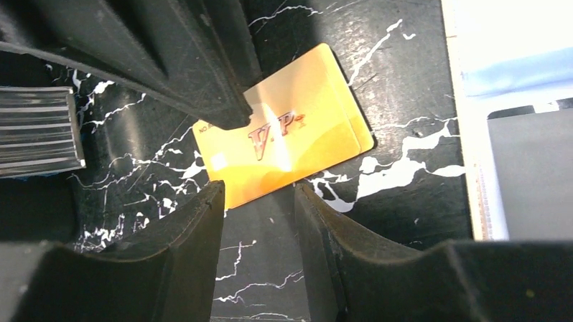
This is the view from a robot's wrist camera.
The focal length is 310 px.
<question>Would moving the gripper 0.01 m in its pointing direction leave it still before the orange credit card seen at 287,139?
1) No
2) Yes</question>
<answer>2)</answer>
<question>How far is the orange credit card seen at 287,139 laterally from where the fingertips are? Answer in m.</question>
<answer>right by 0.015 m</answer>
